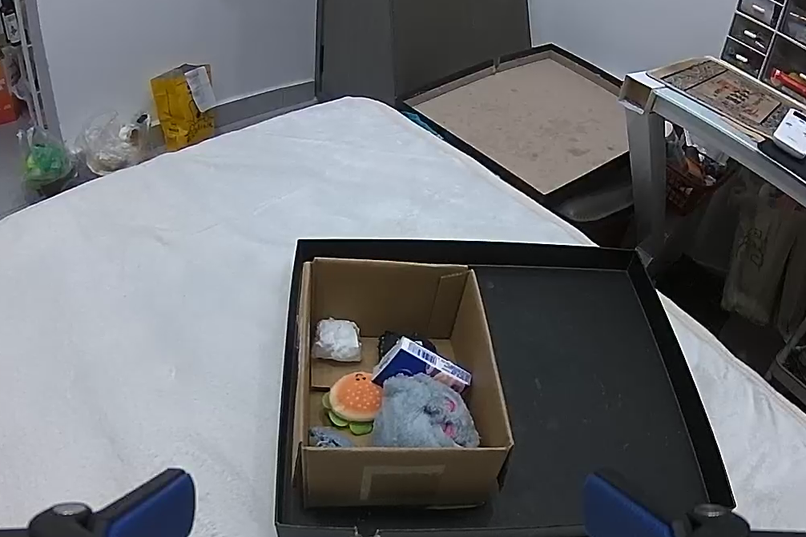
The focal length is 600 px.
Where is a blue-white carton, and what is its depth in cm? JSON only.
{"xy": [423, 365], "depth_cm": 49.7}
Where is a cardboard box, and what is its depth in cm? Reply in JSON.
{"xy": [399, 479], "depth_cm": 42.8}
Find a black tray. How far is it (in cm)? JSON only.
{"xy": [591, 375], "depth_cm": 59.2}
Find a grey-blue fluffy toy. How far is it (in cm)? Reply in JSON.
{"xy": [427, 415], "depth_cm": 45.4}
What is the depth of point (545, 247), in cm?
67.6
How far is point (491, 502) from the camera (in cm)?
48.7
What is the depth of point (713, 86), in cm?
65.7
